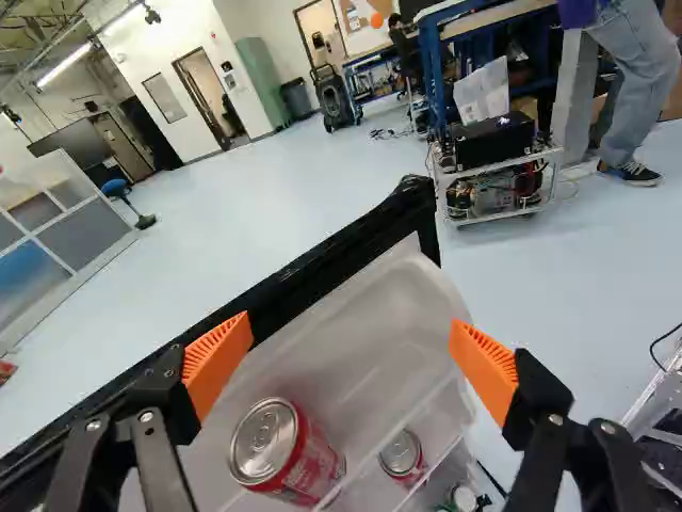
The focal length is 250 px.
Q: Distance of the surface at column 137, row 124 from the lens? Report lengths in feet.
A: around 21.2 ft
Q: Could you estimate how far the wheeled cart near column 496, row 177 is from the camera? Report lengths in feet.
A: around 4.1 ft
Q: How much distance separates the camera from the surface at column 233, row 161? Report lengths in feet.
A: around 17.6 ft
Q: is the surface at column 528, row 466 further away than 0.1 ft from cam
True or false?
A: true
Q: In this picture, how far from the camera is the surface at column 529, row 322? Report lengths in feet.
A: around 3.1 ft
